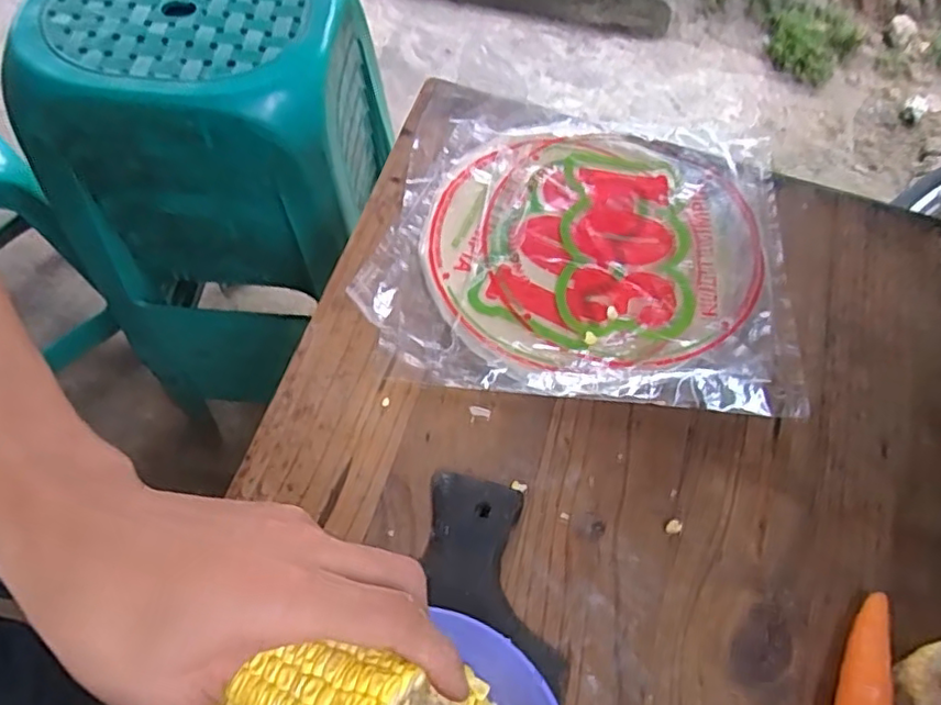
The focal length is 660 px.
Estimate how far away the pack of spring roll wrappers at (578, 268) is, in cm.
46.8
